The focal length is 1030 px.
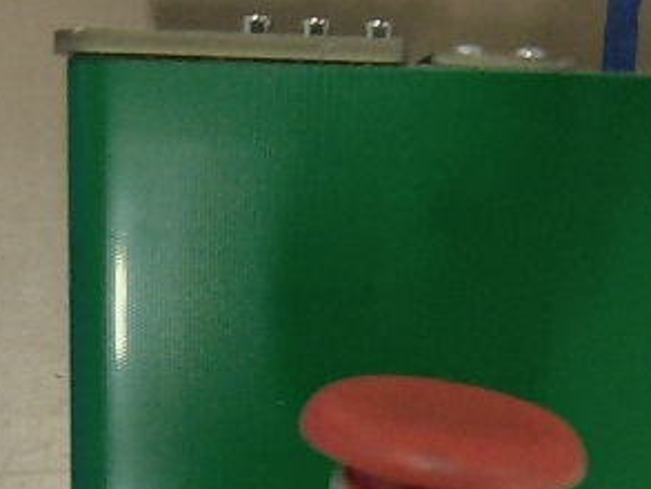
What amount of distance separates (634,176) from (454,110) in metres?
0.046

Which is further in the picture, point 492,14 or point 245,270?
point 492,14

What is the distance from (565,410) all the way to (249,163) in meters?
0.098

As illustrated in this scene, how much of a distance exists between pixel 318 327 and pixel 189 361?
32 millimetres

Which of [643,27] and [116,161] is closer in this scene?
[116,161]

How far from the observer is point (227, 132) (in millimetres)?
245

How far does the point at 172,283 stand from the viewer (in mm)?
248

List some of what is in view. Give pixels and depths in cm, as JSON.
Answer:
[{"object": "red button", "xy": [443, 470], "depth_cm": 13.1}]

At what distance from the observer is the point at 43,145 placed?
0.313 meters

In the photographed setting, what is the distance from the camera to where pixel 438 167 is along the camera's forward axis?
0.247m

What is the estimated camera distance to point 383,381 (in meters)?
0.158

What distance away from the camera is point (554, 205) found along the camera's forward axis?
0.248 m

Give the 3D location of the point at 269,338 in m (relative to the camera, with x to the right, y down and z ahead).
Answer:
(-0.014, 0.023, 0.250)

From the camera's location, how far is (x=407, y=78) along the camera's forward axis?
9.63 inches

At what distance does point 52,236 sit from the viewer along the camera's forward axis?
0.316m

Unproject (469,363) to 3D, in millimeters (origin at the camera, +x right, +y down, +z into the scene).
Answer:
(35, 29, 251)

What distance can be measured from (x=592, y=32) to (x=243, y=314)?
14.1 cm
